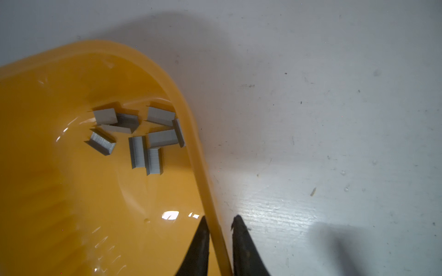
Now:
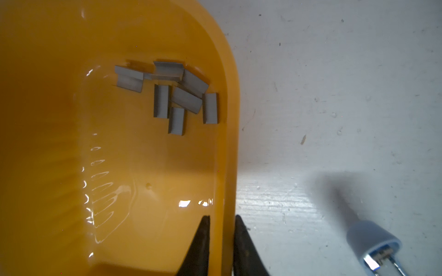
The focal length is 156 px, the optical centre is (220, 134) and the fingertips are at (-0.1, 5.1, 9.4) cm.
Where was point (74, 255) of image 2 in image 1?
out of view
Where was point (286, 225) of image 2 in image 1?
[289, 269]
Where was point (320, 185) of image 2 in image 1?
[324, 235]
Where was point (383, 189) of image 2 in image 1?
[380, 245]
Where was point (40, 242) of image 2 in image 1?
out of view
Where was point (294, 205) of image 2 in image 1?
[298, 251]
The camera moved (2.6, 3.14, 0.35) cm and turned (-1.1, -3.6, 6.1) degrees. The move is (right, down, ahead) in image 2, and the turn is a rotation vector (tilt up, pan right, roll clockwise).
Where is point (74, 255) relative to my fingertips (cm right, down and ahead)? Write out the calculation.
Match in image 1: out of view, so can't triangulate
Estimated depth ~ 14.8 cm
Right of the camera ~ -13.8 cm
Down from the camera ~ 10.8 cm
From the fingertips = (right, down, depth) - fingertips = (-13.8, 10.8, 14.8) - (-0.1, 5.1, 9.4) = (-13.7, 5.7, 5.4) cm
Between the fingers? no
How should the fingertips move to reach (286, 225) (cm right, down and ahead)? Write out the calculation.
Match in image 1: (289, 269)
Lens distortion: small, but non-square pixels can throw off triangulation
Estimated depth ~ 14.0 cm
Right of the camera ~ 6.0 cm
Down from the camera ~ 7.6 cm
From the fingertips = (right, down, depth) - fingertips = (6.0, 7.6, 14.0) - (-0.1, 5.1, 9.4) = (6.1, 2.5, 4.6) cm
Between the fingers? no
